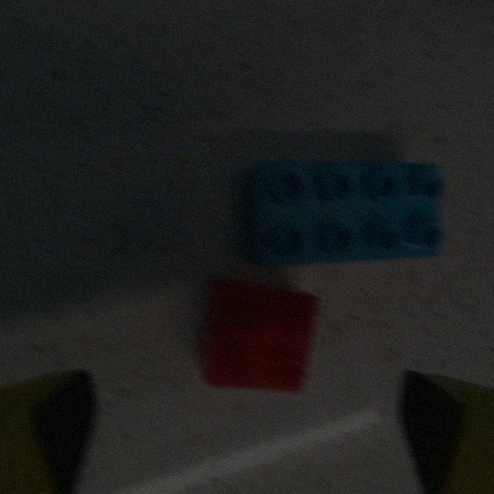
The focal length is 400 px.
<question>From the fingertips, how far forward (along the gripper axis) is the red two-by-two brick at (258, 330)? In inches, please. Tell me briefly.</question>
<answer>1.1 in in the pointing direction.</answer>
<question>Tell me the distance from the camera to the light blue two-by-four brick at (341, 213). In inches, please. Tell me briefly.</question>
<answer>About 5.0 in.</answer>
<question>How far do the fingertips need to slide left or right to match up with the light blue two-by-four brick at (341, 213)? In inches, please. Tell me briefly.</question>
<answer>1.1 in right, more or less.</answer>
